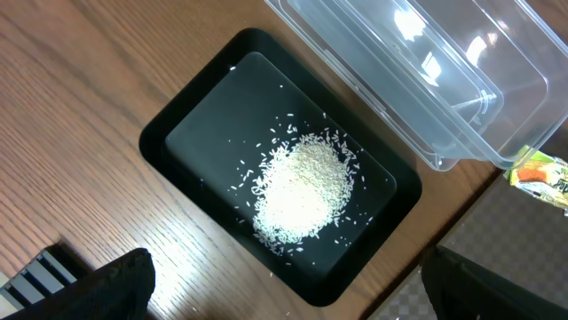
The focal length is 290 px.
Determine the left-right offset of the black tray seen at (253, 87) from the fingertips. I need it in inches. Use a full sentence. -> The left/right gap between the gripper fingers and the black tray measures 1.6 inches left.
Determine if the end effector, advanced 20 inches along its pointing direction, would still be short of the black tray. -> Nope.
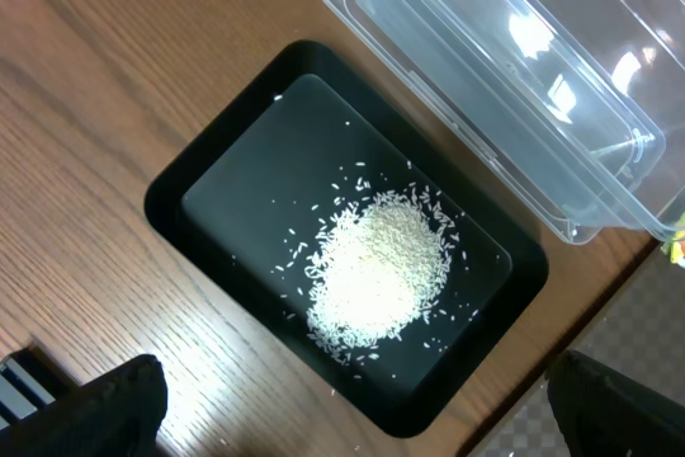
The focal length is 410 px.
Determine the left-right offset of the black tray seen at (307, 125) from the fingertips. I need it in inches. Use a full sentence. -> The left/right gap between the gripper fingers and the black tray measures 1.6 inches left.
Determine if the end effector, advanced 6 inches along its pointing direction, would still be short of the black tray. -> Yep.
